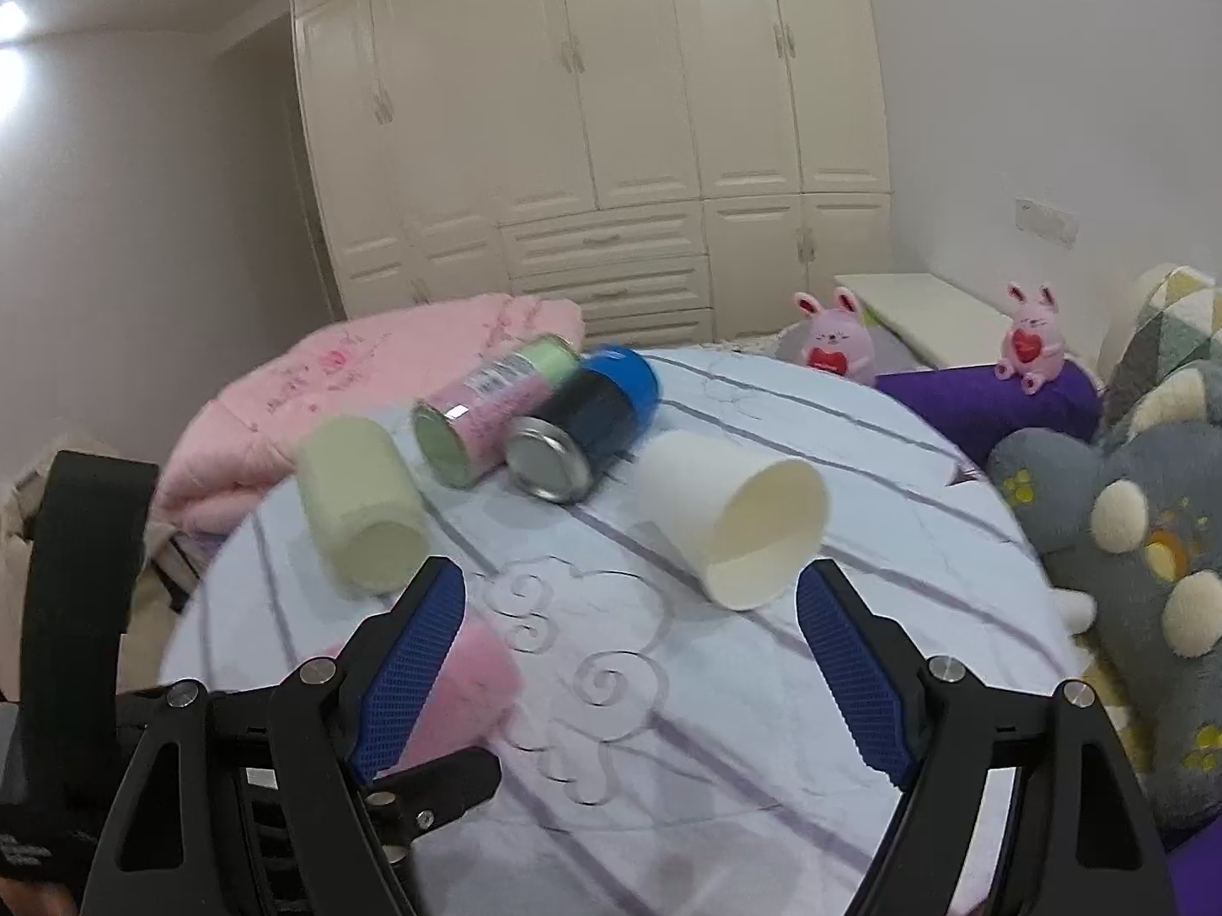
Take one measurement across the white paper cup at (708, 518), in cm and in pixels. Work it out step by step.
Real size ≈ 9.5 cm
Edge pixels: (638, 500), (819, 548)
Apparent size = √((819 − 638)² + (548 − 500)²) = 187 px
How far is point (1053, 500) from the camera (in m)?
0.515
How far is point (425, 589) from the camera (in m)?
0.098
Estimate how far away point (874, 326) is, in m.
1.262
